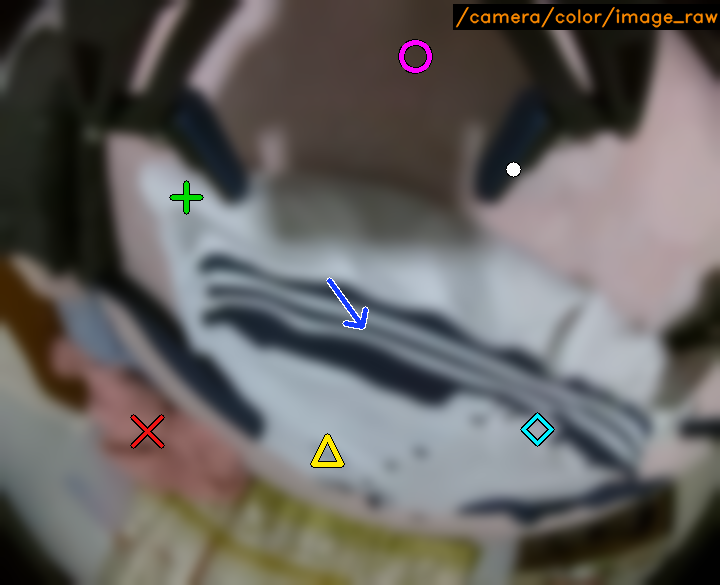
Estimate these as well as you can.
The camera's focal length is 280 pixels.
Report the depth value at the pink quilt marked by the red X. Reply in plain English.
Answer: Estimated at 22.8 inches.
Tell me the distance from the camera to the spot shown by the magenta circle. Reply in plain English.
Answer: Around 3.2 inches.
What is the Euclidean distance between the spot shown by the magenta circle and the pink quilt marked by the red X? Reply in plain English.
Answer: Somewhere around 40.1 inches.
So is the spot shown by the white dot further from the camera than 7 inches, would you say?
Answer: no
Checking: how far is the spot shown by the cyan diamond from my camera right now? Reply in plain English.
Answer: 7.5 inches or so.
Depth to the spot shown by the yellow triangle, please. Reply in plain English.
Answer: Somewhere near 14.6 inches.
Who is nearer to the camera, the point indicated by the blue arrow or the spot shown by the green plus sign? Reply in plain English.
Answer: The spot shown by the green plus sign.
